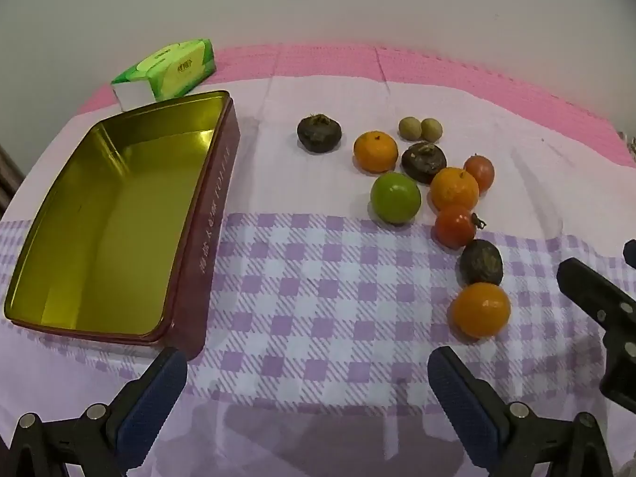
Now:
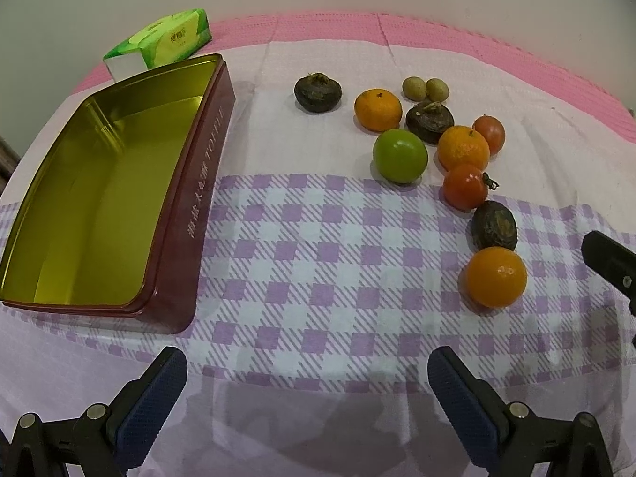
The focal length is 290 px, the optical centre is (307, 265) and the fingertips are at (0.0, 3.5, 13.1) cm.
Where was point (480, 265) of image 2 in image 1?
[467, 299]
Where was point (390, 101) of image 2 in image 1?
[387, 143]
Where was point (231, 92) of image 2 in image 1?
[237, 129]
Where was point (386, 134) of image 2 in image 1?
[383, 177]
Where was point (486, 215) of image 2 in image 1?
[474, 252]
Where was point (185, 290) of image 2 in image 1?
[196, 320]
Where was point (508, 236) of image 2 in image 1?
[494, 271]
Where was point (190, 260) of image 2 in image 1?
[200, 293]
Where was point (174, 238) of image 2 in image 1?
[187, 272]
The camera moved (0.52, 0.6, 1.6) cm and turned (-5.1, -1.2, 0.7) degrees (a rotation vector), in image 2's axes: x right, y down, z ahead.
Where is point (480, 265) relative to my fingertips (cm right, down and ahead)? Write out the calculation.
In image 1: (467, 299)
Lens distortion: too large to triangulate
Depth by eye ≈ 14.1 cm
Right of the camera ≈ 9.7 cm
Down from the camera ≈ 0.0 cm
From the fingertips = (right, down, depth) - fingertips = (9.7, 0.0, 14.1) - (0.0, 3.5, 13.1) = (9.7, -3.5, 1.0) cm
Would the fingertips close on that exact spot? no
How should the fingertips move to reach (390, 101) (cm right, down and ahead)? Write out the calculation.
In image 1: (387, 143)
Lens distortion: too large to triangulate
Depth by eye ≈ 19.3 cm
Right of the camera ≈ 6.5 cm
Down from the camera ≈ -12.8 cm
From the fingertips = (right, down, depth) - fingertips = (6.5, -12.8, 19.3) - (0.0, 3.5, 13.1) = (6.5, -16.3, 6.2) cm
Would the fingertips close on that exact spot? no
